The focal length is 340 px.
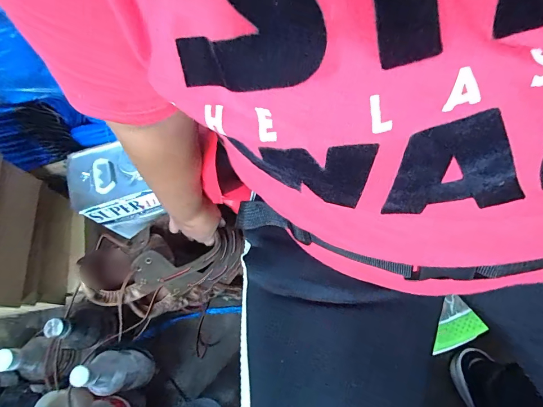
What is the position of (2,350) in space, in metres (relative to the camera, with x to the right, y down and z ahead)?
(-0.397, 0.219, 0.512)

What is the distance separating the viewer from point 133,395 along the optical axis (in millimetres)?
609

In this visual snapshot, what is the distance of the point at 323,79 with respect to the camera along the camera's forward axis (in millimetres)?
111

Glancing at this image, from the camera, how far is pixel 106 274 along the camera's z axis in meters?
0.508

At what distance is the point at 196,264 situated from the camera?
54.1 centimetres

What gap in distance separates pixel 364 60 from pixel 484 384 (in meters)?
0.587

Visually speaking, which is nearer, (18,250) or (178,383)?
(18,250)

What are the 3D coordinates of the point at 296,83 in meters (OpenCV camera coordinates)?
(0.009, -0.040, 0.116)

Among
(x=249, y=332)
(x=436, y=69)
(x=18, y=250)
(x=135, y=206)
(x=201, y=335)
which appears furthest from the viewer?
(x=201, y=335)

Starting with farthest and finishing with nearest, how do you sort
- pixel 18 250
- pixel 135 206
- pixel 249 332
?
pixel 135 206, pixel 18 250, pixel 249 332

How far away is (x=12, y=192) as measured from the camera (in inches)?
19.71

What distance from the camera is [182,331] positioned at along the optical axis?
68.2 cm

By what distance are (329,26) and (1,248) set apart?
0.534 meters

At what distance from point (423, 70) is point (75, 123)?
0.697m

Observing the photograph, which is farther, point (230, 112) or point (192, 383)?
point (192, 383)

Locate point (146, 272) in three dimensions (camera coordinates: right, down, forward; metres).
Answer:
(-0.190, 0.107, 0.521)

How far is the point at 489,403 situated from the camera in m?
0.470

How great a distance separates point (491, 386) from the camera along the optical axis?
1.564ft

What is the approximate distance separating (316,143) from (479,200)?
0.250ft

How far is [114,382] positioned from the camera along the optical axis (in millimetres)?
538

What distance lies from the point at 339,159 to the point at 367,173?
0.043ft

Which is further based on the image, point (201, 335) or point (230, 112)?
point (201, 335)

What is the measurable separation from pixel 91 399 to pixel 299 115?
0.628 m
